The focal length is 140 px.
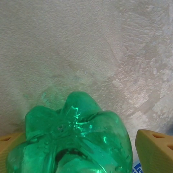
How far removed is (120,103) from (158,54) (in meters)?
0.054

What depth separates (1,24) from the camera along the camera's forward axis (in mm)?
65

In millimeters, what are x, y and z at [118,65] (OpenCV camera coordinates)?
(25, -16, 110)

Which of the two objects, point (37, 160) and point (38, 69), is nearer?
point (37, 160)

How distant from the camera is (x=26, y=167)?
60 mm

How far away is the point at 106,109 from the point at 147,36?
0.068 meters

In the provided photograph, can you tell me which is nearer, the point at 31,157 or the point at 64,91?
the point at 31,157

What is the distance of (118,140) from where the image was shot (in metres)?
0.072

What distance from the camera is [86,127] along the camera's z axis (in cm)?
7.0

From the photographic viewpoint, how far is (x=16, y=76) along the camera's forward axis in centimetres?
7.9

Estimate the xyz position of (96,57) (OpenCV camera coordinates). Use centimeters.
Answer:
(0.7, -2.0, 9.8)

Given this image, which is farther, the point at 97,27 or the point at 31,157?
the point at 97,27

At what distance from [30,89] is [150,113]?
135 mm

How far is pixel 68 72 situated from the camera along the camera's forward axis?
0.304 feet

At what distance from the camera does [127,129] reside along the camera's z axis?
0.154m

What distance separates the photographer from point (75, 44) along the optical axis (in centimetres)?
8.7

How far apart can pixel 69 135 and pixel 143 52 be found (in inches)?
3.52

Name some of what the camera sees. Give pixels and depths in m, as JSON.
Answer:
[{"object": "green bottle", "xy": [73, 140], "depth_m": 0.066}]
